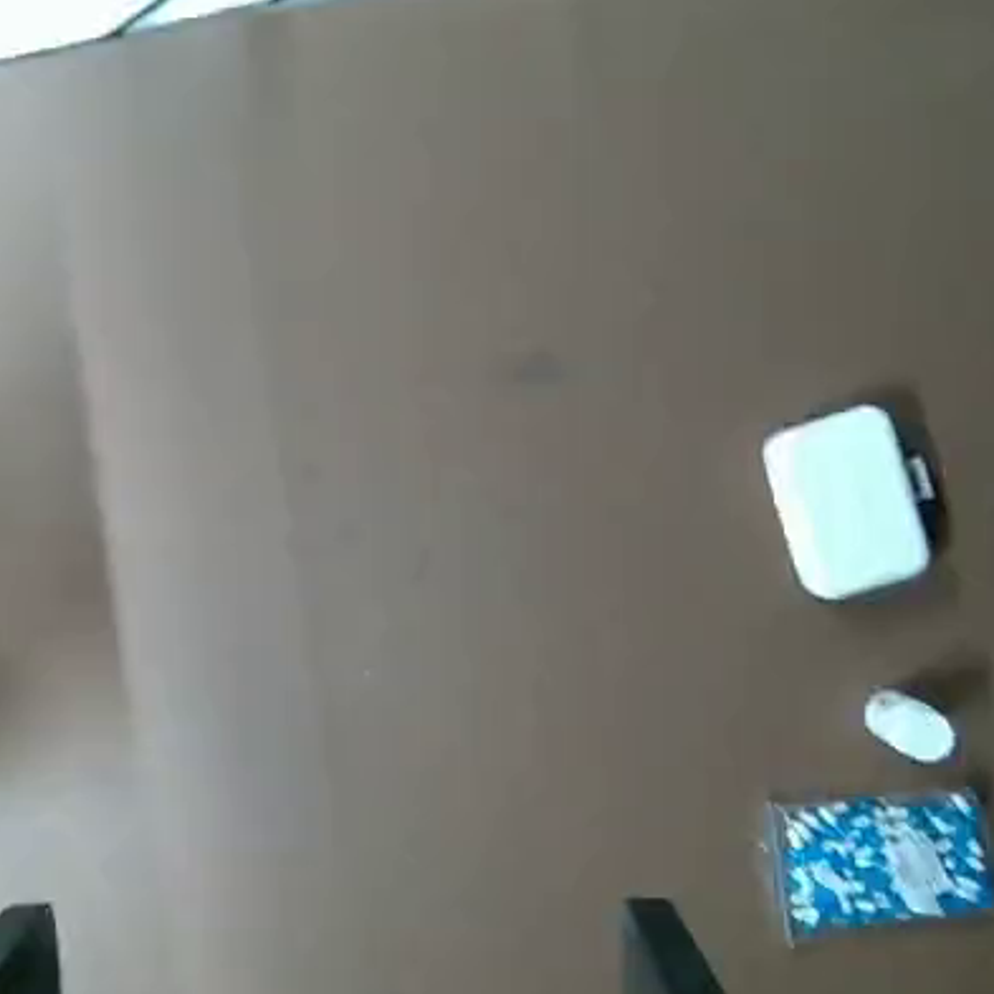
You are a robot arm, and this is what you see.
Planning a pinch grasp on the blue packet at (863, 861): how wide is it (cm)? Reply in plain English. The breadth of the blue packet at (863, 861) is about 8.6 centimetres.
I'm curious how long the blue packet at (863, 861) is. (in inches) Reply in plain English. The physical length of the blue packet at (863, 861) comes to roughly 5.3 inches.
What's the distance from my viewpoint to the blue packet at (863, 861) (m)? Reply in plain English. Relative to the camera, the blue packet at (863, 861) sits at a depth of 0.634 metres.
